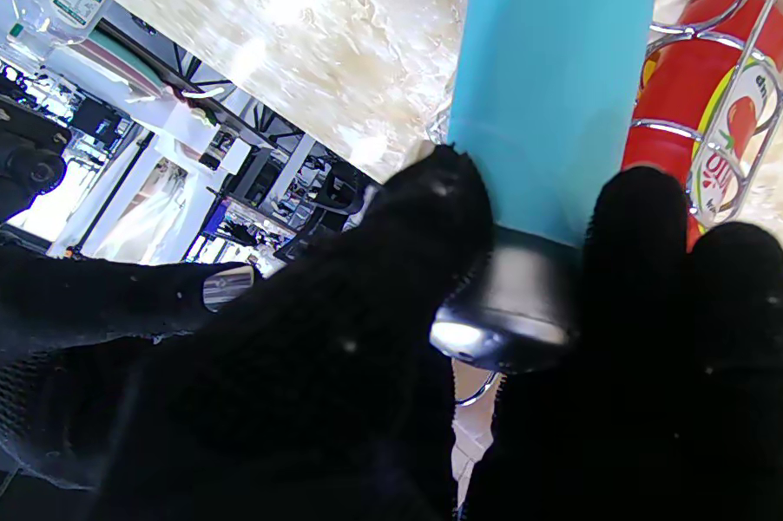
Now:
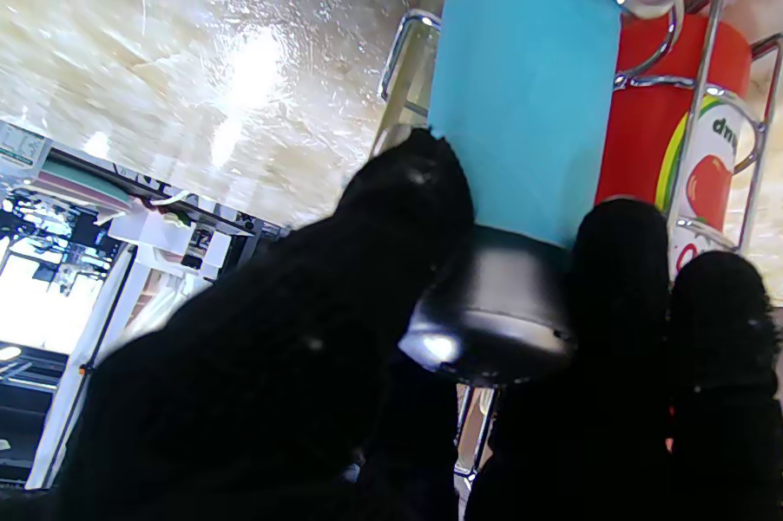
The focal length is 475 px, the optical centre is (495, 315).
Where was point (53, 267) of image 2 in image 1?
hidden
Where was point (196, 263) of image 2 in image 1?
[214, 163]
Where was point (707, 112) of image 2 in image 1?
[751, 68]
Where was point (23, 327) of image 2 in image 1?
hidden
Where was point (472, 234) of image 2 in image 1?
moved
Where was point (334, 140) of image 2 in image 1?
[408, 54]
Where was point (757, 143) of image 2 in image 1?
[782, 105]
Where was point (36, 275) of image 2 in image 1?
hidden
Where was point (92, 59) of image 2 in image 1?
out of view
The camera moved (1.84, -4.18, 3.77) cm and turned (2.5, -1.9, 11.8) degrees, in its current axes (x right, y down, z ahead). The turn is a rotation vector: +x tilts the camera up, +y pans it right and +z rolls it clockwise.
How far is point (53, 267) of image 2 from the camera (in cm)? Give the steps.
Match in image 1: hidden, so can't triangulate
Depth ≈ 411.5 cm
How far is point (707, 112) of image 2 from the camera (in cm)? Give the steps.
Match in image 1: (751, 68)
Lens distortion: small
Corrected for the turn = (751, 68) rotated by (-2.5, 1.9, -11.8) degrees = (711, 42)
Shift in y = 42 − 112 = -70 px
Pixels from centre = 42 − 315 = -273 px
Depth = (focal length × move down − pixels from centre × move ahead) / shift = (475 × (-4.18) − (-273) × 3.77) / (-70) = (-1985.5 − (-1029.21)) / (-70) = -956.29 / (-70) = 13.7 cm
